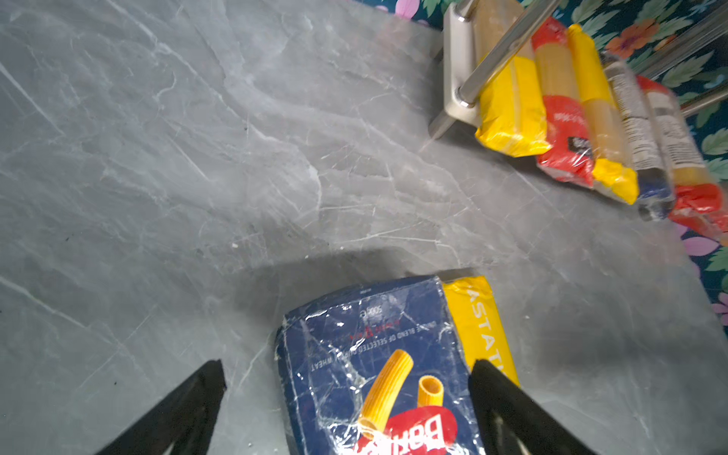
**Question:** Is the yellow spaghetti bag seen at x=615, y=176 located at the right of the gripper, in this picture?
**Answer:** Yes

**Question:** Relative to the gripper, how far over to the left or right is the Barilla pack seen at x=380, y=348?
**Answer:** 2.2 cm to the right

**Question:** How far must the end effector move forward until its tips are level with the Barilla pack seen at x=380, y=348?
**Answer:** Around 7.2 cm

